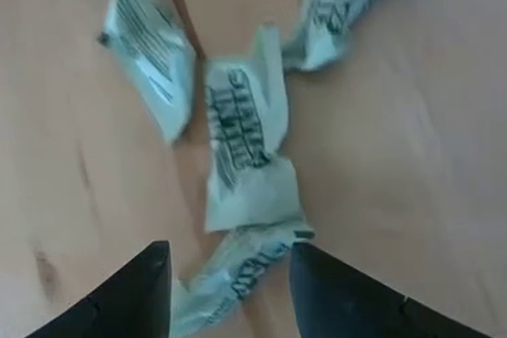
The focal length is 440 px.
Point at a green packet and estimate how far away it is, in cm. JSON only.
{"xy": [144, 38], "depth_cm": 14.2}
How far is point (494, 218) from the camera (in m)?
0.110
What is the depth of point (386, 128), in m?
0.121
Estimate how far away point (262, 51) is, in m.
0.123
